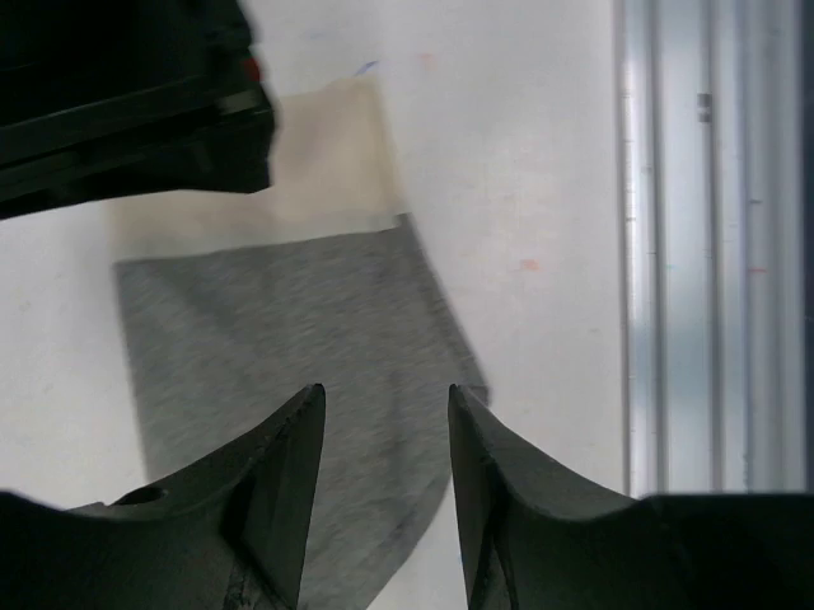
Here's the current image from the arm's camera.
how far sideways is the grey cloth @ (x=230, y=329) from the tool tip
Left by 8 centimetres
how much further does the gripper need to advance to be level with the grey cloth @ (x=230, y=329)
8 centimetres
